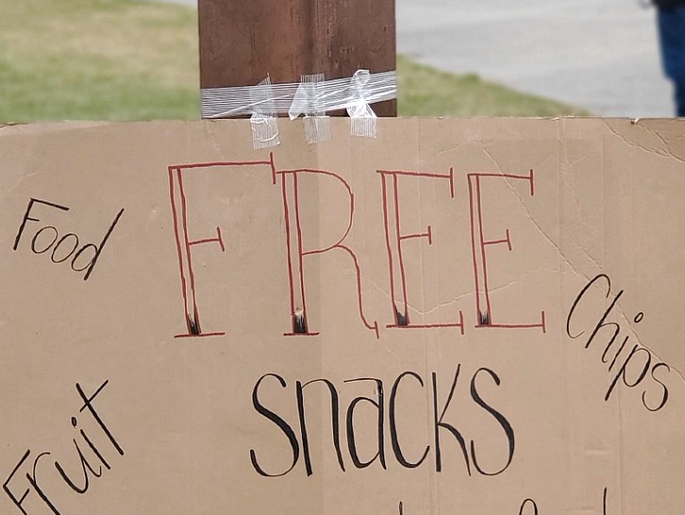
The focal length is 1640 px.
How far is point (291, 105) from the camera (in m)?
2.71
